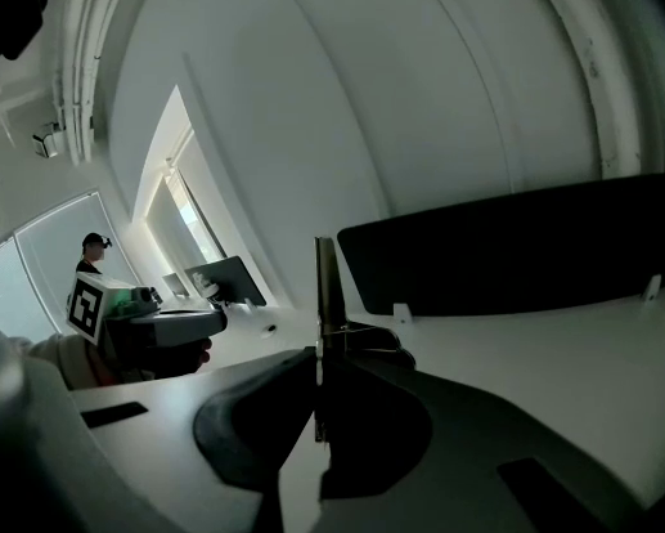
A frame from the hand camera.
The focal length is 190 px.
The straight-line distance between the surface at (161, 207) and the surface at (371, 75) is 183.3 centimeters.
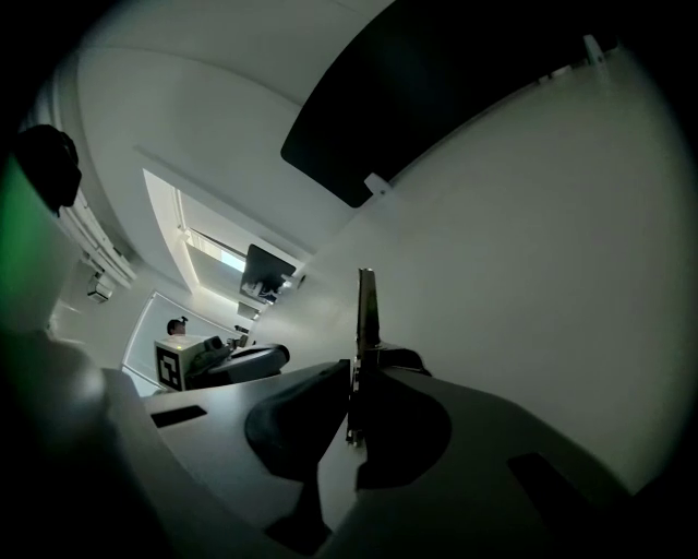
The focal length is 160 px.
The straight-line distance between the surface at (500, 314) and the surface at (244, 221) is 80.7 centimeters.
